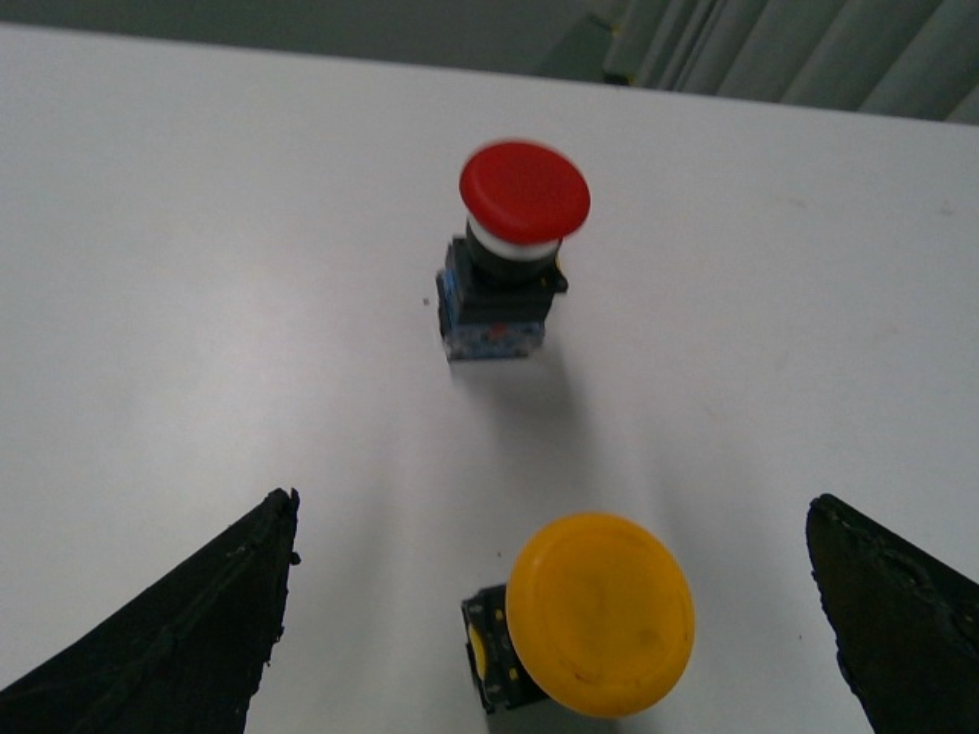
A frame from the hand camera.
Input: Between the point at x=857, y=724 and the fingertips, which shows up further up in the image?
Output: the fingertips
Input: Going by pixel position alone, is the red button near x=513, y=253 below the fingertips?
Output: no
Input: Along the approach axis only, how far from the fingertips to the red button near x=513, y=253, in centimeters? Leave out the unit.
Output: 9.2
